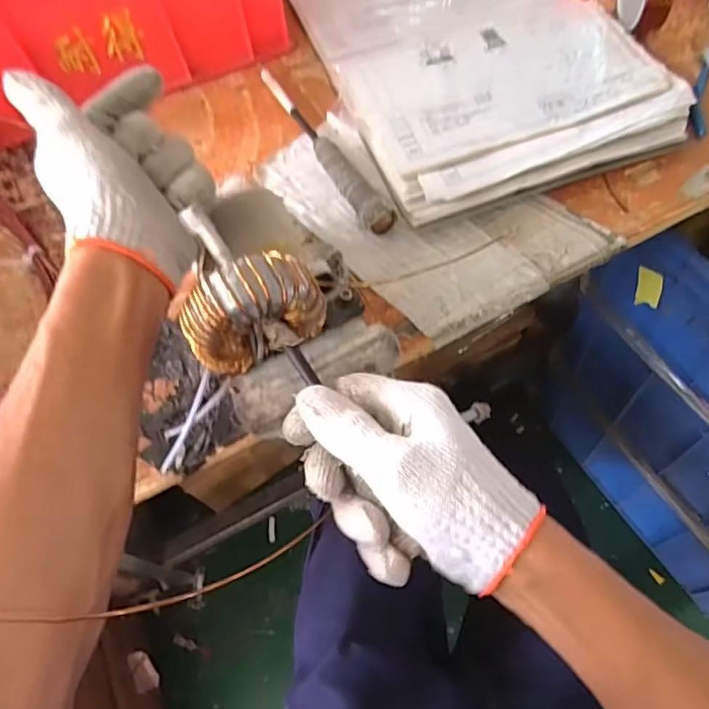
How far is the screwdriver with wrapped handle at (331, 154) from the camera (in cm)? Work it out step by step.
Opposite edges: (266, 69), (388, 231)
Actual size ≈ 20.5 cm
Apparent size = √((388 − 266)² + (231 − 69)²) = 203 px
Focal length ≈ 560 px
Distance from the camera = focal length × actual size ÷ apparent size = 560 × 20.5 ÷ 203 = 56.6 cm
